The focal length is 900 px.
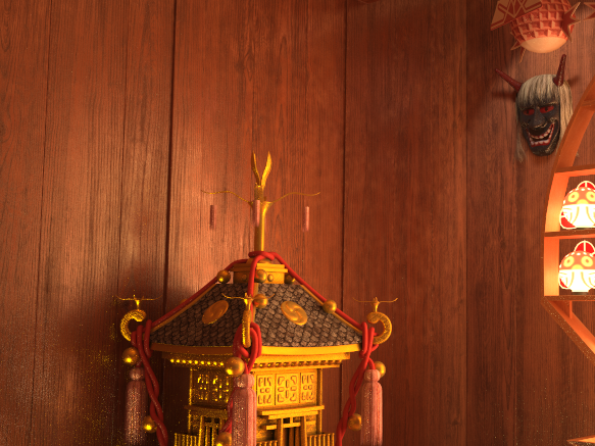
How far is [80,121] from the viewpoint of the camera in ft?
9.10

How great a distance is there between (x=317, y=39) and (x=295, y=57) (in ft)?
0.50

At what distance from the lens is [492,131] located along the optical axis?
13.2ft

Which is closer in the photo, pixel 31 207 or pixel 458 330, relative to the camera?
pixel 31 207

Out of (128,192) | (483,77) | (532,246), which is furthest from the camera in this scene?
(483,77)

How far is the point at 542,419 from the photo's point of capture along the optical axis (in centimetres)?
370

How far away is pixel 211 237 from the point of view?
10.1ft

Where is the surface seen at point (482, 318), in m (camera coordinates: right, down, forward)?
(0.82, 0.43, 3.97)

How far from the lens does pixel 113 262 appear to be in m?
2.82

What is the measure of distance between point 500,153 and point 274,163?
121 centimetres

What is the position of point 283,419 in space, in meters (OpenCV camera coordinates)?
(-0.04, 0.58, 2.65)

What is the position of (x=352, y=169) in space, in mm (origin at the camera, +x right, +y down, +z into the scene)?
(218, -210, 3559)

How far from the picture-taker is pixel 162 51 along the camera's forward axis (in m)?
2.99

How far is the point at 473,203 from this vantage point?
13.3ft

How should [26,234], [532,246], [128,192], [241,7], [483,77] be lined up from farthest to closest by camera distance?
[483,77]
[532,246]
[241,7]
[128,192]
[26,234]

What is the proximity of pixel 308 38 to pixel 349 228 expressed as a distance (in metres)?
0.74

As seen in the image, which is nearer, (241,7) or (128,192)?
(128,192)

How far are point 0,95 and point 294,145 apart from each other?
111 cm

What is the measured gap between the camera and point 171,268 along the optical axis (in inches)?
116

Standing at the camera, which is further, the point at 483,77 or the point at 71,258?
the point at 483,77

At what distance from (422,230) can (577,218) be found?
96 centimetres

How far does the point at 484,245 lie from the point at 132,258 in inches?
69.3

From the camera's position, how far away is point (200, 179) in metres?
3.05
